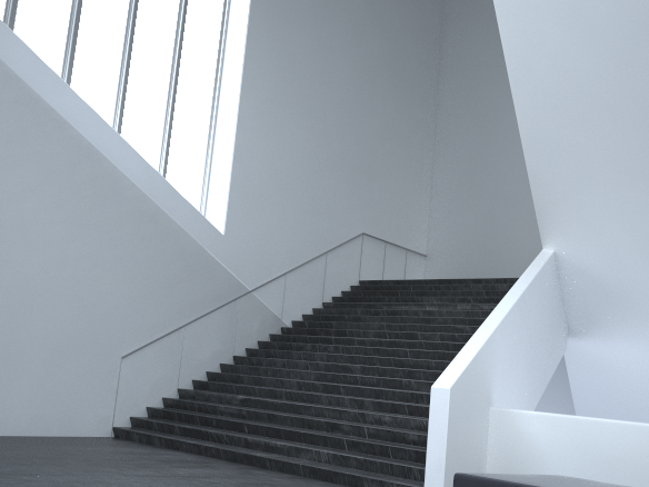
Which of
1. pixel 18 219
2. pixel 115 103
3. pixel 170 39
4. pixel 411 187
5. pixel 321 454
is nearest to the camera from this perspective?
pixel 321 454

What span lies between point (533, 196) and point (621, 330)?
2.93 metres

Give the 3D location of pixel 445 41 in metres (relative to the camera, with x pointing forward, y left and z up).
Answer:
(26.47, -3.26, 5.45)

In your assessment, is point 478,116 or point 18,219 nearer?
point 18,219

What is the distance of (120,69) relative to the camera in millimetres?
16797

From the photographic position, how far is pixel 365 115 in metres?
23.0

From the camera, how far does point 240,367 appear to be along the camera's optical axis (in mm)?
17892

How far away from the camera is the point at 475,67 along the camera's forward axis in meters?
25.5

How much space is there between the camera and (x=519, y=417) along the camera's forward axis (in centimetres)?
1240

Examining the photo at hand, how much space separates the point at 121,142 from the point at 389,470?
7244 mm

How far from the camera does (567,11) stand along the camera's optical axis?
12.6 metres

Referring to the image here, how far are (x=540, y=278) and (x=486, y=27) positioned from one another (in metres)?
11.7

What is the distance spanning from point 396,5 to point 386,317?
9.10 meters

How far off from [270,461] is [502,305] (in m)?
3.86

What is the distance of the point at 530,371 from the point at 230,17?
29.9ft

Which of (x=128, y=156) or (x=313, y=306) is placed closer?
(x=128, y=156)

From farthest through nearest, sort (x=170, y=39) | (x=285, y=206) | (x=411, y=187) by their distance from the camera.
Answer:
(x=411, y=187) → (x=285, y=206) → (x=170, y=39)

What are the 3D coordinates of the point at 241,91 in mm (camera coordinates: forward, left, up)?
(18848, 1598, 2926)

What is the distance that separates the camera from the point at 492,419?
12693 mm

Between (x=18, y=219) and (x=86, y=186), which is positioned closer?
(x=18, y=219)

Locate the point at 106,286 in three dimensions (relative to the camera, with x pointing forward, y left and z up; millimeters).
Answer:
(15804, 3508, -684)

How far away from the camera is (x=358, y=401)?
573 inches

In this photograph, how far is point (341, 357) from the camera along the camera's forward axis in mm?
17043
